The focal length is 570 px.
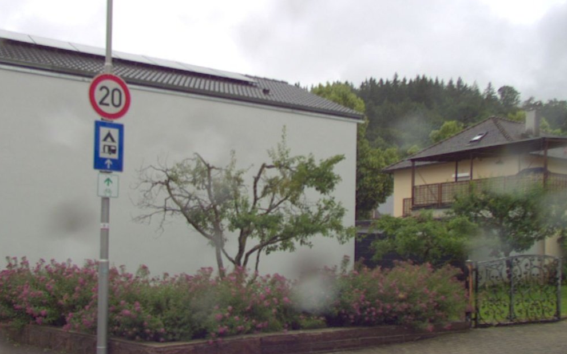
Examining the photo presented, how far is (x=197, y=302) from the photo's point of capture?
7.16 meters

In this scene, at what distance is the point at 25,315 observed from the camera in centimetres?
844

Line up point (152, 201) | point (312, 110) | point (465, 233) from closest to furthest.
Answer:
point (152, 201)
point (465, 233)
point (312, 110)

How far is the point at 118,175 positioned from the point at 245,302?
695 centimetres

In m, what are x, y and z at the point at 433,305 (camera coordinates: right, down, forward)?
(2.38, 2.01, 9.35)

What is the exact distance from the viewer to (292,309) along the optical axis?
335 inches

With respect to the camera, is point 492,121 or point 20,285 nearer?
point 20,285

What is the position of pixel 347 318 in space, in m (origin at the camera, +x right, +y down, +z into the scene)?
(0.97, 2.09, 8.66)

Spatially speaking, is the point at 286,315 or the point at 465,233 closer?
the point at 286,315

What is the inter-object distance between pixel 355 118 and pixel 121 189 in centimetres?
761

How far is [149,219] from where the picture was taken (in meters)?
13.8

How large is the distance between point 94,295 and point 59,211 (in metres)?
5.25

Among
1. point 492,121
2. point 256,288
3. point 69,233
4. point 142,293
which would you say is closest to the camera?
point 142,293

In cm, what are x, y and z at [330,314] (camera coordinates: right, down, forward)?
(71, 199, 852)

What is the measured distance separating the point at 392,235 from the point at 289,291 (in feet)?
29.2

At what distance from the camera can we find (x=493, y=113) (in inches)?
1434

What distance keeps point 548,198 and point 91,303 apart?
14.4 m

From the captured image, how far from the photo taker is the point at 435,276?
32.8ft

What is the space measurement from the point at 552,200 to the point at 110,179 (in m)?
12.3

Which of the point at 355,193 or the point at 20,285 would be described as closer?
the point at 20,285

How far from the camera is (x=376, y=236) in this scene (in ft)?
55.1

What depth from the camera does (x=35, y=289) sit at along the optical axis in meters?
7.77

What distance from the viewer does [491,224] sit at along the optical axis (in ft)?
61.0
